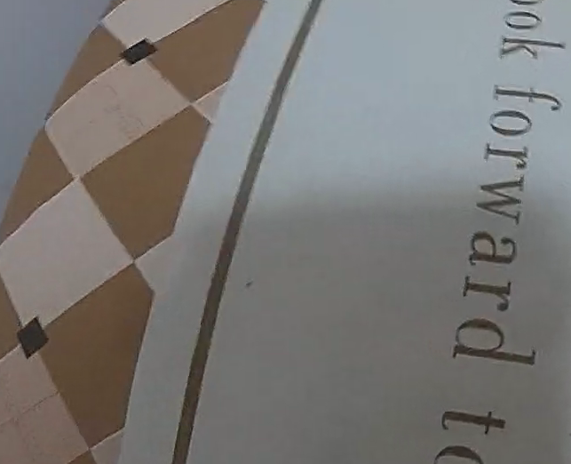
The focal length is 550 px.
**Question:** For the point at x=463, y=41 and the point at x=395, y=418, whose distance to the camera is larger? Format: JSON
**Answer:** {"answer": "point at x=463, y=41"}

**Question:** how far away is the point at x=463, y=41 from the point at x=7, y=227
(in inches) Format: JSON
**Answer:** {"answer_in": 6.1}

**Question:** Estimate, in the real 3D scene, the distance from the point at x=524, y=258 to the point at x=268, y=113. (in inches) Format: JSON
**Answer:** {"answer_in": 3.1}

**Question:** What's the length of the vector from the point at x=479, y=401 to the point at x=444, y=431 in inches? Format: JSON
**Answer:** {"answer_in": 0.4}

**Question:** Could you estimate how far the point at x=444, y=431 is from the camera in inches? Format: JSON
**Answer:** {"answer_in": 4.0}

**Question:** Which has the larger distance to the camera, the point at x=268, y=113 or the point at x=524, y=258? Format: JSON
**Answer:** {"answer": "point at x=268, y=113"}

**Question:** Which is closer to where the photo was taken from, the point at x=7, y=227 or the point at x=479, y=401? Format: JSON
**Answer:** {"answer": "point at x=479, y=401"}

